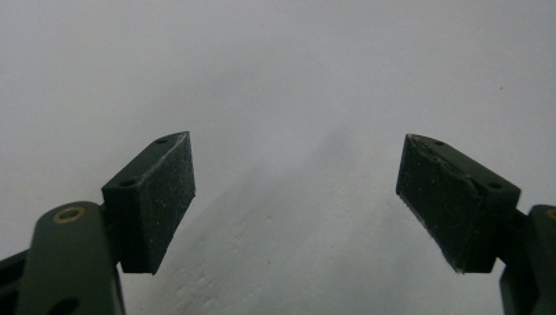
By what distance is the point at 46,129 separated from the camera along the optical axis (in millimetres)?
144

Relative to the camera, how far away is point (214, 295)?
0.12m

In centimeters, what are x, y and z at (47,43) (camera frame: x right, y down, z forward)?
(-13.5, -6.7, 16.6)

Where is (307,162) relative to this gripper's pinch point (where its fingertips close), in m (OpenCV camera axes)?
(0.010, 0.007, 0.035)

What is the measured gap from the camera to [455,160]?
0.08 m

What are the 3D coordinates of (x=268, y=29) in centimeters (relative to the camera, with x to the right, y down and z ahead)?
(-0.6, -8.0, 17.8)

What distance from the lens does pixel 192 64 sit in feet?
0.54

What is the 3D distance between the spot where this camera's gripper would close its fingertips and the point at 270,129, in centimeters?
4.4

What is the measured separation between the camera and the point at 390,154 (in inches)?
5.76

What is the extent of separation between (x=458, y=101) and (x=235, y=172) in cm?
13.2

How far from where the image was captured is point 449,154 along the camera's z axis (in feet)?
0.28

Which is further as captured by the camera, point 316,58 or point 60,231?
point 316,58

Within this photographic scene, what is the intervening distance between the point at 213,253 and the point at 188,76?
98 millimetres

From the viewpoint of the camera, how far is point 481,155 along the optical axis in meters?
0.15

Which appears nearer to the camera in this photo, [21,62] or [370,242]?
[370,242]

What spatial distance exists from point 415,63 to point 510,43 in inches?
2.70

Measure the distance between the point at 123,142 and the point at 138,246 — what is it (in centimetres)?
8.7

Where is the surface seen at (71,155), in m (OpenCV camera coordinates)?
(-0.102, -0.001, 0.139)

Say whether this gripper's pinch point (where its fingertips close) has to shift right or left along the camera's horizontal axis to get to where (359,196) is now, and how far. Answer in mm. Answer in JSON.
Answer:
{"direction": "right", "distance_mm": 35}

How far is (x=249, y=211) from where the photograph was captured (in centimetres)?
13.1

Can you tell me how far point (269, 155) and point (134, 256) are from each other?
0.08 meters

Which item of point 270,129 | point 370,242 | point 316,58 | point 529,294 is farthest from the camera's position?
point 316,58

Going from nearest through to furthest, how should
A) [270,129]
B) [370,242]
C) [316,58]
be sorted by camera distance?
[370,242] < [270,129] < [316,58]

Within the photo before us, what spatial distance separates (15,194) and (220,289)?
0.345 feet

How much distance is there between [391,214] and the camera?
133mm

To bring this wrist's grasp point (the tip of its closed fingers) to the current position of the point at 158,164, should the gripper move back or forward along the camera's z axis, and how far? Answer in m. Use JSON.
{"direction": "back", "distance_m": 0.027}

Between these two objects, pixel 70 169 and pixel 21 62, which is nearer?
pixel 70 169
